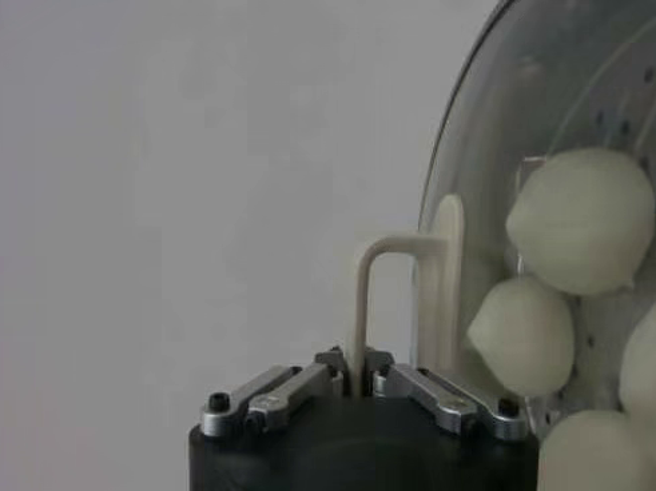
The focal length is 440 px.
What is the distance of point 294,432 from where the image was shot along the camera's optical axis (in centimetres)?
15.3

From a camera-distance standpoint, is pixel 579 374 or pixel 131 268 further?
pixel 131 268

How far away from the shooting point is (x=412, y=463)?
0.13m

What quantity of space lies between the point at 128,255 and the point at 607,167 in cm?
45.6

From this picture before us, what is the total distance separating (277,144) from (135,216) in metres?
0.17

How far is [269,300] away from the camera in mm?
511

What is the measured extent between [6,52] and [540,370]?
0.59 metres

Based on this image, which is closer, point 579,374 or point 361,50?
point 579,374

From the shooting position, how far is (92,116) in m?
0.48

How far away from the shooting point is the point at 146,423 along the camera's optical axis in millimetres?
507

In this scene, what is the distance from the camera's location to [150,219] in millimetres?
488

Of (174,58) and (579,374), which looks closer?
(579,374)

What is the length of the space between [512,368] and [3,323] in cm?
52.5

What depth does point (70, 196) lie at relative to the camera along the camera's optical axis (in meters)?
0.48

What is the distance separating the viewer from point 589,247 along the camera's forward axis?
0.694ft

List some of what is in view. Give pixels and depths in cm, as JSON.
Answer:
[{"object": "cream-white handle", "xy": [384, 307], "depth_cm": 52.6}]

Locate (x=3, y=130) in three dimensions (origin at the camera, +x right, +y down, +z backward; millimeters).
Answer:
(-352, -125, -478)

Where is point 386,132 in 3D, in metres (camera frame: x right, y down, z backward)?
(0.067, -0.128, -0.499)
